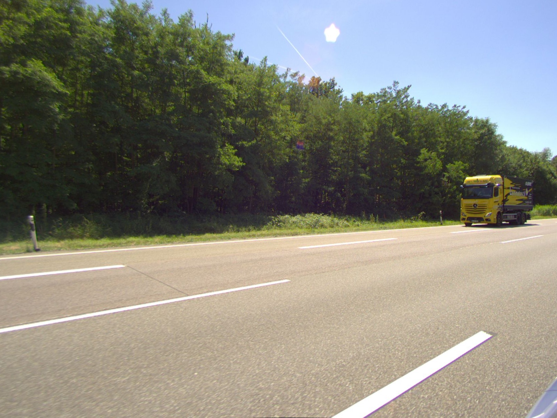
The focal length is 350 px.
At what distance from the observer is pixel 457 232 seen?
18.2 meters

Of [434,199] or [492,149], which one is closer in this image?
[434,199]

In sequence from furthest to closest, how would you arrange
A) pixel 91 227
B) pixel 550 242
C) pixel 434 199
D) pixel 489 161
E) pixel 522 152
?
pixel 522 152 → pixel 489 161 → pixel 434 199 → pixel 91 227 → pixel 550 242

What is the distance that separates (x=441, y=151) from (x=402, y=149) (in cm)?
752

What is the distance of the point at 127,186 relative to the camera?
20.5 metres

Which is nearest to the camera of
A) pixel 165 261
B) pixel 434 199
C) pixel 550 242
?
pixel 165 261

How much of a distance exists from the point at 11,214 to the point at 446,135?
133 ft

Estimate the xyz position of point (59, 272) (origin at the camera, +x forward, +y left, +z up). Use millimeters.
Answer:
(7675, 4741, -1324)

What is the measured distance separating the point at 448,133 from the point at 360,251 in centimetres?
3547

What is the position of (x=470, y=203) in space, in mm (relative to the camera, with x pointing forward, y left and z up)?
(26786, -15193, 408)

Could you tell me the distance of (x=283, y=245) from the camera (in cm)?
1264

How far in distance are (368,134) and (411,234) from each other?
16.1m

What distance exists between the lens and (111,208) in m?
22.4

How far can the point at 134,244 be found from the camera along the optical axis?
13807 mm

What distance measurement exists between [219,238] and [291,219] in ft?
28.8

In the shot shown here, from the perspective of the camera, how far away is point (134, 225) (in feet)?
54.5

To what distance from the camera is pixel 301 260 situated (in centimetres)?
930

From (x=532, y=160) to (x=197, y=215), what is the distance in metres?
66.2

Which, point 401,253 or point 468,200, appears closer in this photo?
point 401,253

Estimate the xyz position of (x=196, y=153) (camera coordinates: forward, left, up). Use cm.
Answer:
(2259, 529, 347)

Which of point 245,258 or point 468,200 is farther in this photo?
point 468,200

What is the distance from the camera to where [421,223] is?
2730 centimetres

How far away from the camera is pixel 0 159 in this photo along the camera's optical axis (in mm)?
15331
